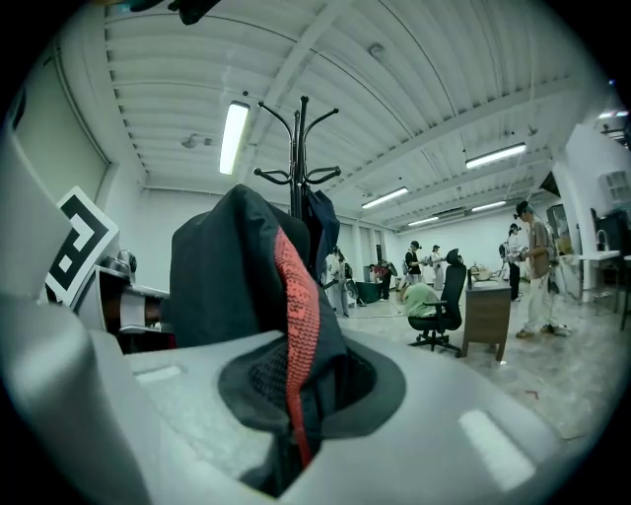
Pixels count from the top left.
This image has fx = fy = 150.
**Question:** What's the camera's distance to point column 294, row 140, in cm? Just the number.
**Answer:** 46.2

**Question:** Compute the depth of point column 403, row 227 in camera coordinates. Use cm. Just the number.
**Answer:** 463.9

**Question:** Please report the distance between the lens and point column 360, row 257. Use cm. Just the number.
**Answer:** 434.3

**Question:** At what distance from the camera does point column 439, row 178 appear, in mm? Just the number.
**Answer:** 2603

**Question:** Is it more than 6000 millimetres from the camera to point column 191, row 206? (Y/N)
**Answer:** N

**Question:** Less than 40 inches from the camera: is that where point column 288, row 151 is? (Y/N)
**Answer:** N

